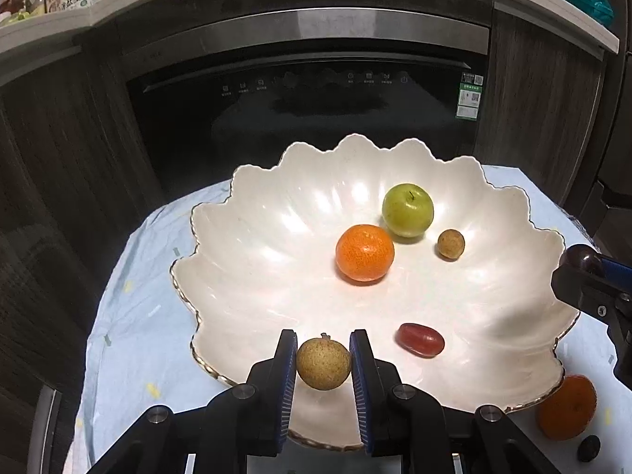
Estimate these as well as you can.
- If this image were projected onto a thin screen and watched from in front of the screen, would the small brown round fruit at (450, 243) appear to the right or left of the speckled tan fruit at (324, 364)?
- Right
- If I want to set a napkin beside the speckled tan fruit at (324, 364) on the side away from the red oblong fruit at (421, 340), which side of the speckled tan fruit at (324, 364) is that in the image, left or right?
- Left
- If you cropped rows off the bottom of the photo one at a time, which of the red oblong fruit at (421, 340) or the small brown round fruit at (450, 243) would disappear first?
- The red oblong fruit
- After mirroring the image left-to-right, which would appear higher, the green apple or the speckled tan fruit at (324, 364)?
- The green apple
